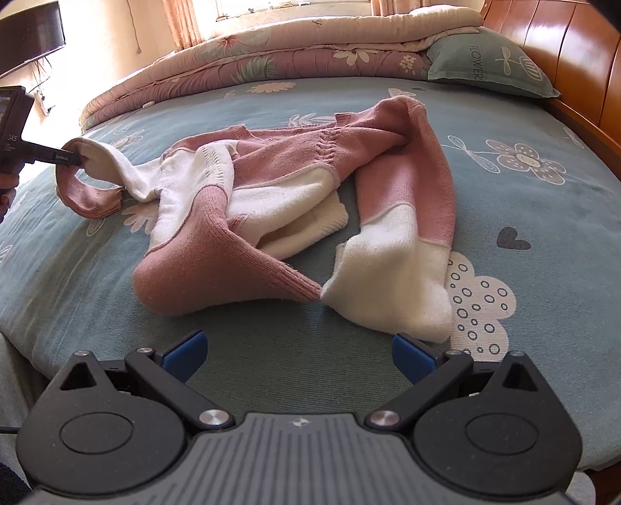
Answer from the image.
What distance separates the surface at <247, 314> from the surface at <387, 385>? Report lengths in cm. Tell me briefly.
They're about 12.2 centimetres apart.
Check whether the distance from the camera to the surface at <67, 347> is below 15 centimetres. Yes or no?
No
Give me the range from the camera to the surface at <284, 19>. Report lengths in cm. Tell me briefly.
Around 180.4 centimetres.
What distance separates the surface at <359, 396> from the camera? Report lengths in cm. Tell me briefly.
The depth is 17.6 centimetres.
Straight-line distance, the surface at <359, 396> to the surface at <386, 150>? Report lengths in cm. Tell me briefly.
Roughly 31.1 centimetres in a straight line.
Camera-to-surface at <387, 385> range? Report lengths in cm. Tell me briefly.
The depth is 17.8 centimetres.
Measure how far the surface at <67, 347> and the surface at <284, 19> are from each other. Report lengths in cm. Tell me briefly.
About 271.9 centimetres, straight-line.
what is distance of the surface at <247, 314> to the camera
Report lengths in cm. Tell me briefly.
Roughly 23.1 centimetres.
